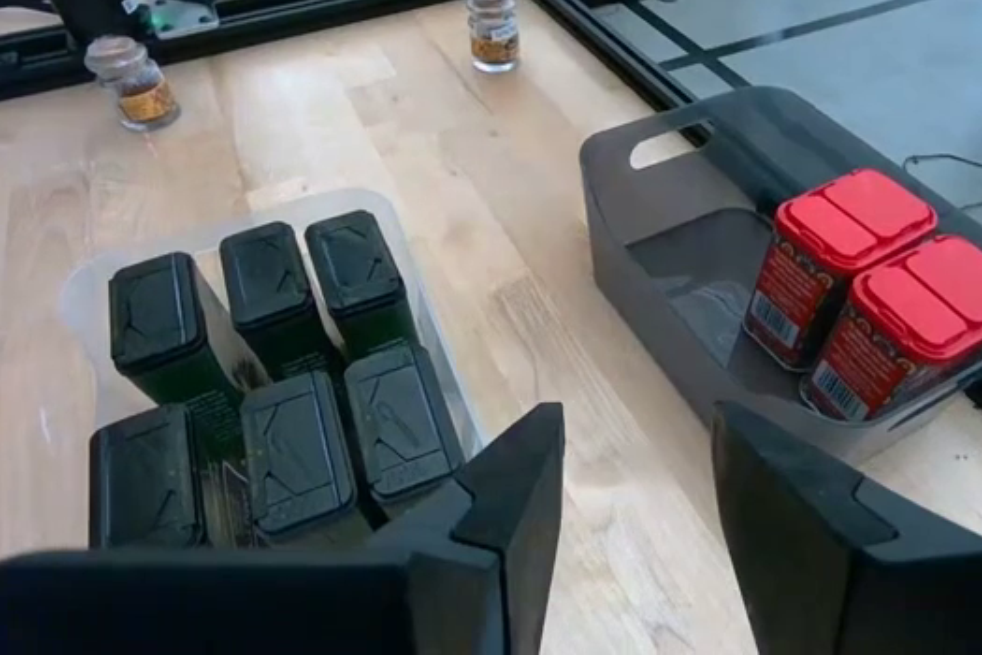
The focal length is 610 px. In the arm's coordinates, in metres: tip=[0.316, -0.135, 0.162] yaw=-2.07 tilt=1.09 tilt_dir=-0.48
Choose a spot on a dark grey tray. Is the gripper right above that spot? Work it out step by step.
Dark grey tray: at (678, 212)
Going straight down, the gripper lands at: (620, 654)
Gap right in the picture ≈ 0.048 m
Gap up in the picture ≈ 0.254 m
Picture right, in the arm's axes = (cos(yaw), sin(yaw)) = (cos(-2.07), sin(-2.07)) = (-0.479, -0.878)
Picture up, in the arm's axes = (-sin(yaw), cos(yaw)) = (0.878, -0.479)
Move = gap right × picture right + gap up × picture up = 0.048 × (-0.479, -0.878) + 0.254 × (0.878, -0.479) = (0.200, -0.164) m
Goal = tip + move = (0.316, -0.135) + (0.200, -0.164) = (0.516, -0.299) m
Length of the move = √(0.200² + (-0.164)²) = 0.259 m
Lined up (within 0.02 m)? 0.259 ≥ 0.02, so no
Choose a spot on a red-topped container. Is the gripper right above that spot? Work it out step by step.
Red-topped container: at (861, 218)
Going straight down, the gripper lands at: (620, 654)
Gap right in the picture ≈ 0.114 m
Gap up in the picture ≈ 0.155 m
Picture right, in the arm's axes = (cos(yaw), sin(yaw)) = (cos(-2.07), sin(-2.07)) = (-0.479, -0.878)
Picture up, in the arm's axes = (-sin(yaw), cos(yaw)) = (0.878, -0.479)
Move = gap right × picture right + gap up × picture up = 0.114 × (-0.479, -0.878) + 0.155 × (0.878, -0.479) = (0.081, -0.174) m
Goal = tip + move = (0.316, -0.135) + (0.081, -0.174) = (0.397, -0.309) m
Length of the move = √(0.081² + (-0.174)²) = 0.192 m
Lined up (within 0.02 m)? 0.192 ≥ 0.02, so no
